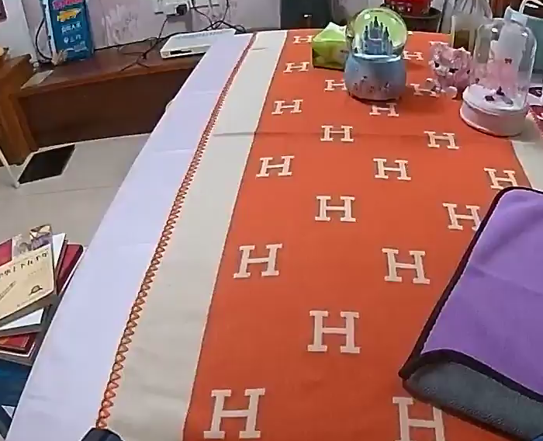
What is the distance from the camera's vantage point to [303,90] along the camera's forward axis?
81.5 centimetres

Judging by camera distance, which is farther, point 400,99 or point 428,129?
point 400,99

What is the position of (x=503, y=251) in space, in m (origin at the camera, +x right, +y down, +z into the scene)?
(0.248, 0.027, 0.469)

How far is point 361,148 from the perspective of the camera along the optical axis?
0.653m

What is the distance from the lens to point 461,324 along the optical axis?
40.5cm

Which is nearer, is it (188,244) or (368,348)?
(368,348)

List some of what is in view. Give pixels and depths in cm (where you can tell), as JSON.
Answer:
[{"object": "glass dome", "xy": [495, 83]}, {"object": "orange H-patterned runner", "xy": [324, 254], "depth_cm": 49.9}, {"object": "table", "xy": [161, 176], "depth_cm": 64.8}, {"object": "snow globe", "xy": [375, 56], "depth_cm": 72.3}]

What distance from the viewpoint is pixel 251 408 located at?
36.8 cm

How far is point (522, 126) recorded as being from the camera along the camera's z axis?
2.181 feet

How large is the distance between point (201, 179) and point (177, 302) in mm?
211

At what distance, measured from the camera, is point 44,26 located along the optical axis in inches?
92.10

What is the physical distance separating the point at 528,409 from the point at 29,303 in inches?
29.72

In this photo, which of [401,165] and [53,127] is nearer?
[401,165]

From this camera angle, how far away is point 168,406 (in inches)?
14.80

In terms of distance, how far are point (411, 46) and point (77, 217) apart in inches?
58.42

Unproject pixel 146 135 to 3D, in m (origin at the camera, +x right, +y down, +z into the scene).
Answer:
(-0.624, -0.436, 2.324)

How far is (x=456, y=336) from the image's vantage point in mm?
395

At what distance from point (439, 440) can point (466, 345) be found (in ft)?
0.315
